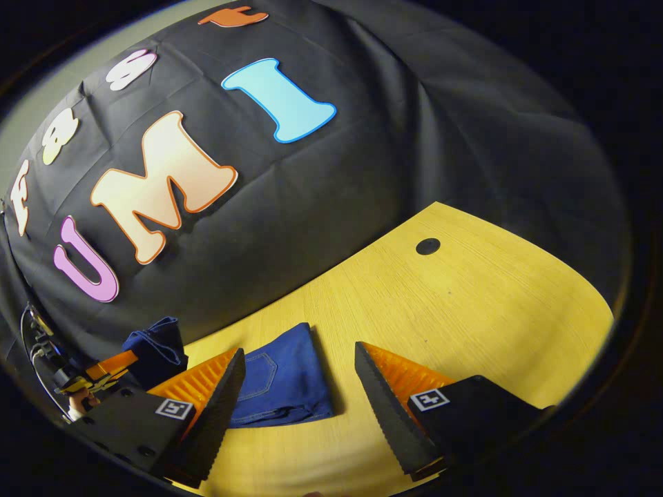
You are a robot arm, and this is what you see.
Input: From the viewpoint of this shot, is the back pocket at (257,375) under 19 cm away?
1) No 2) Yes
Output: 1) No
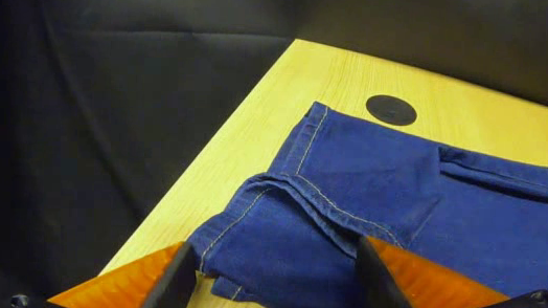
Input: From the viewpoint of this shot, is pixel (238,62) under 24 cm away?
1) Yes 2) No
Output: 2) No
